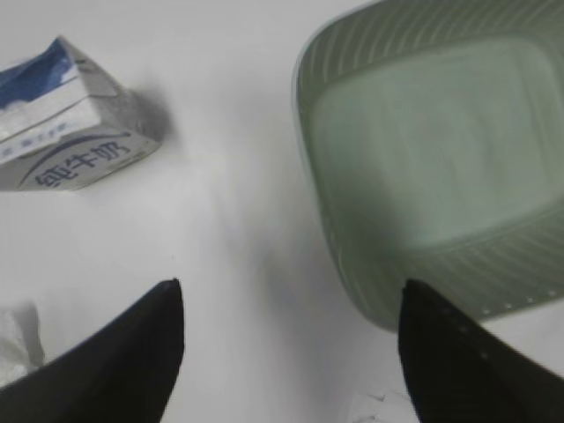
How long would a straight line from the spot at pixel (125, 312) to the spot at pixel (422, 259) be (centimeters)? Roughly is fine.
Best guess: 22 cm.

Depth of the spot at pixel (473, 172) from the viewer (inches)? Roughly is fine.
11 in, roughly.

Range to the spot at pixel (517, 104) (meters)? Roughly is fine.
Estimated at 0.28 m.

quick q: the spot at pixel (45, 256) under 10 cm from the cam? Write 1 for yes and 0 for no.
0

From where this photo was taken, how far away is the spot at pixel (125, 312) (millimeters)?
I'd estimate 98 mm.

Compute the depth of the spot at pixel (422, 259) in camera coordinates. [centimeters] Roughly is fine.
I'd estimate 27 cm.

